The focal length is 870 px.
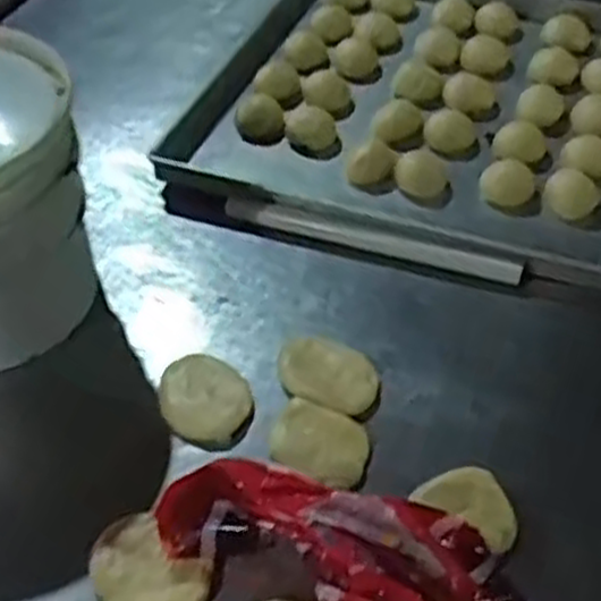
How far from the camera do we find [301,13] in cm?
109.1

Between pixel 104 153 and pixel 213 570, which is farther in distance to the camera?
pixel 104 153

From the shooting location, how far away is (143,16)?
1177mm

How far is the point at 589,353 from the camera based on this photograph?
710mm

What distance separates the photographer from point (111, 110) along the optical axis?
1028mm

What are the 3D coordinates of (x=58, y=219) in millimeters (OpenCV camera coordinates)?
(-184, -60, 683)

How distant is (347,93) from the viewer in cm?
98.4

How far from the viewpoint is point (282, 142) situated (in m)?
0.93

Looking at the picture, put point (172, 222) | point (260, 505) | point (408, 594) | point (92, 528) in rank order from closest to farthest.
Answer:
1. point (408, 594)
2. point (260, 505)
3. point (92, 528)
4. point (172, 222)

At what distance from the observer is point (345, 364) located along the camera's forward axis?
71.7 centimetres

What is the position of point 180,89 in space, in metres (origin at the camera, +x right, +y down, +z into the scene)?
(-0.135, -0.237, 1.026)

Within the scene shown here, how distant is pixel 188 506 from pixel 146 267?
299 millimetres

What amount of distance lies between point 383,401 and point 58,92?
0.35 meters

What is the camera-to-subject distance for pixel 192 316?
79.3 cm

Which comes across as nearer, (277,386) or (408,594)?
(408,594)

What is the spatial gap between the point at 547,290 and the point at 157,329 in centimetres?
34.8

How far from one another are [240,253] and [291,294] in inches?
2.85

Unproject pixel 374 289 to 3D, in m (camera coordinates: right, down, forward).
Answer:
(0.067, -0.009, 0.783)

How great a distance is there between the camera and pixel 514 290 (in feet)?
2.54

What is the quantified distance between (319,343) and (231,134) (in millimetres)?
307

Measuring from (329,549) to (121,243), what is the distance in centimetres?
42.9

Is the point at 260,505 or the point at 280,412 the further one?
the point at 280,412

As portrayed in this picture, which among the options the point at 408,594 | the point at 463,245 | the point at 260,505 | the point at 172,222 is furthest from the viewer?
the point at 172,222
